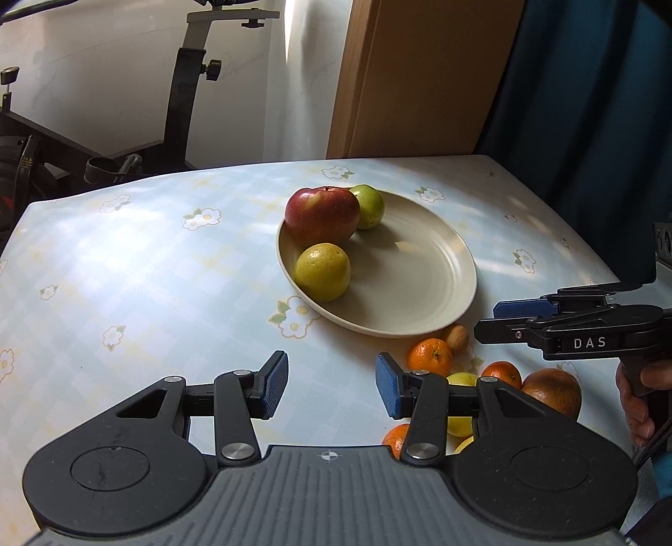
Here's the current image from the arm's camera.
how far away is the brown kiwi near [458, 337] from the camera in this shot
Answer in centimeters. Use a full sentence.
The brown kiwi near [458, 337] lies at roughly 24 centimeters from the camera.
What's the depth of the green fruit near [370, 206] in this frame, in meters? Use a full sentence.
From the viewpoint of this photo, the green fruit near [370, 206] is 0.31 meters away.
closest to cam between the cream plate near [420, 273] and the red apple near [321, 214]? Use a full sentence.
Comparing the cream plate near [420, 273] and the red apple near [321, 214], the smaller distance from the camera belongs to the red apple.
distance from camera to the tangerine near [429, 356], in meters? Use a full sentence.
The tangerine near [429, 356] lies at roughly 0.22 meters from the camera.
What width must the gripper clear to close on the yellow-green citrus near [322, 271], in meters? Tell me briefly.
Width-wise, the yellow-green citrus near [322, 271] comes in at 0.05 meters.
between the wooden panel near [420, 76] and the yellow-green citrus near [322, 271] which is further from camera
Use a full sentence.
When the wooden panel near [420, 76] and the yellow-green citrus near [322, 271] are compared by camera distance, the farther is the wooden panel.
